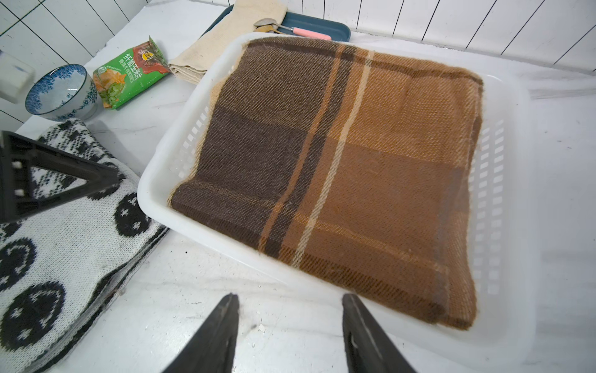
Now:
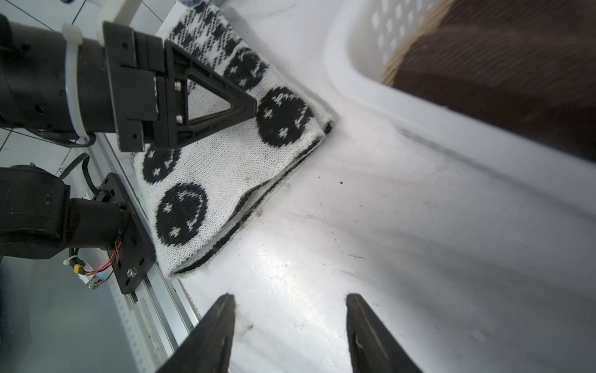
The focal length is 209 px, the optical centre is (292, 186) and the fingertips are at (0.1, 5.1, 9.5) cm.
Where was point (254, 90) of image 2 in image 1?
[113, 196]
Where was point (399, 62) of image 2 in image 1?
[171, 197]
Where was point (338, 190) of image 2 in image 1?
[184, 258]
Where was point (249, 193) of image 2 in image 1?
[106, 278]
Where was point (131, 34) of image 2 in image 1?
out of view
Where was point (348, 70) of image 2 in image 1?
[151, 201]
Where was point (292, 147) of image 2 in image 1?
[144, 235]
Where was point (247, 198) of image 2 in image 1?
[106, 282]
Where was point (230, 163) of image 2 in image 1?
[90, 256]
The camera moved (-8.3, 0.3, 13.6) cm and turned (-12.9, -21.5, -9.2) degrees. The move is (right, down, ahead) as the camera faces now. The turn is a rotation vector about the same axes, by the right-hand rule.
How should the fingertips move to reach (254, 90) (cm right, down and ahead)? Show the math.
Match in image 1: (113, 196)
Lens distortion: small, but non-square pixels can throw off triangulation
Estimated depth ≈ 23.7 cm
Right of the camera ≈ -4.3 cm
Down from the camera ≈ -10.1 cm
From the fingertips = (right, down, depth) - fingertips = (-4.3, -10.1, 23.7) - (0.1, 5.1, 9.5) = (-4.4, -15.2, 14.2) cm
Is that point where the fingertips would close? no
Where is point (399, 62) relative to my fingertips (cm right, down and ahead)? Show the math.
Match in image 1: (171, 197)
Lens distortion: small
With the camera's turn undone = (171, 197) rotated by (12.9, 21.5, 9.2) degrees = (262, 139)
Parallax in x = 262 - 399 = -137 px
Pixels from centre = 262 - 292 = -30 px
Depth = (focal length × move right - pixels from centre × move ahead) / parallax = (209 × (-8.3) - (-30) × 13.6) / (-137) = (-1734.7 - (-408)) / (-137) = -1326.7 / (-137) = 9.7 cm
Right of the camera ≈ 5.0 cm
Down from the camera ≈ -5.3 cm
From the fingertips = (right, down, depth) - fingertips = (5.0, -5.3, 9.7) - (0.1, 5.1, 9.5) = (4.9, -10.4, 0.2) cm
Is that point where the fingertips would close? no
